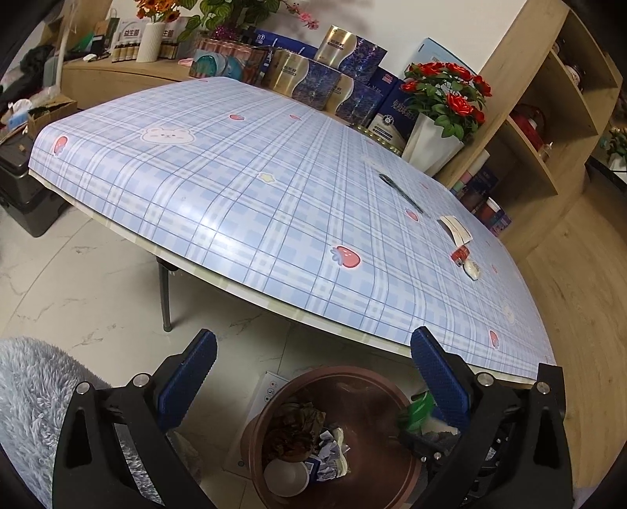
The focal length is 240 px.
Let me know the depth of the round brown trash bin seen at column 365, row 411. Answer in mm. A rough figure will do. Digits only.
359
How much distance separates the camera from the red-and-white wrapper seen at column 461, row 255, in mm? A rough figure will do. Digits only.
338
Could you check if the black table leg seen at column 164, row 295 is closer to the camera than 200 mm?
no
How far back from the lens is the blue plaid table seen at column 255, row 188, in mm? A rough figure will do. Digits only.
219
